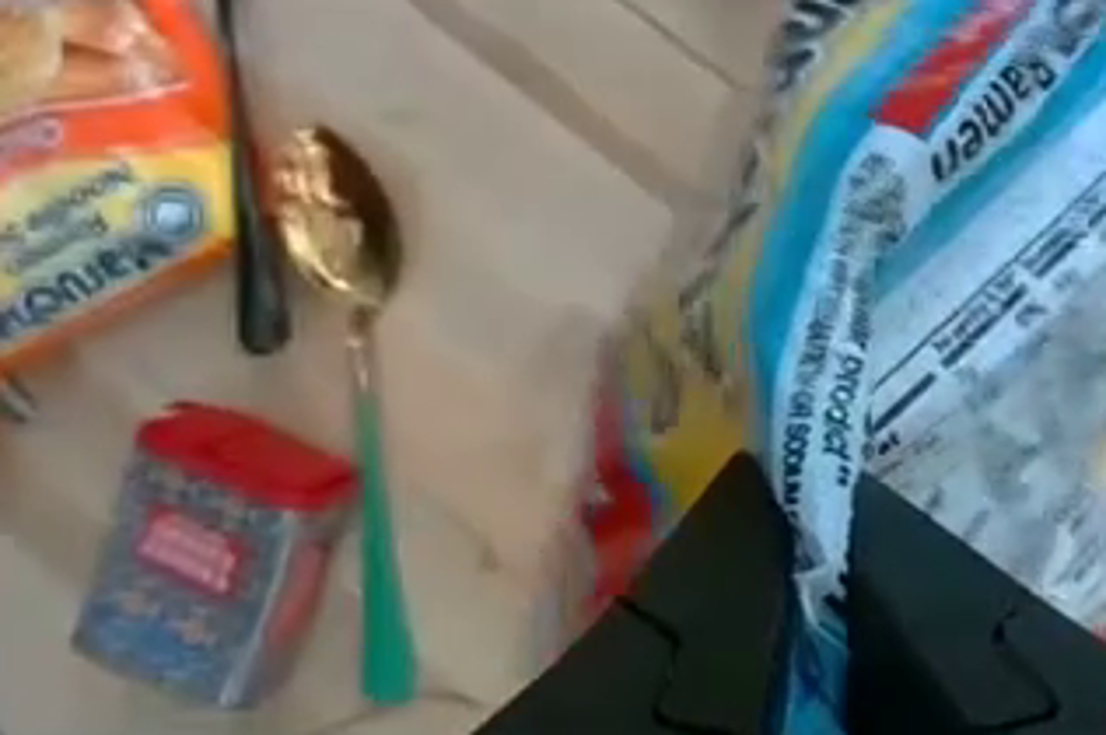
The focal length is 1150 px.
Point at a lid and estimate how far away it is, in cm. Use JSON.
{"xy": [204, 439], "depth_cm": 37.1}
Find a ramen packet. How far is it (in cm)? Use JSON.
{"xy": [26, 166], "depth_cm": 37.7}
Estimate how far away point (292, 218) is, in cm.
39.5
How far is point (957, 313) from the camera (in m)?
0.12
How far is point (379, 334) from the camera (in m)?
0.40
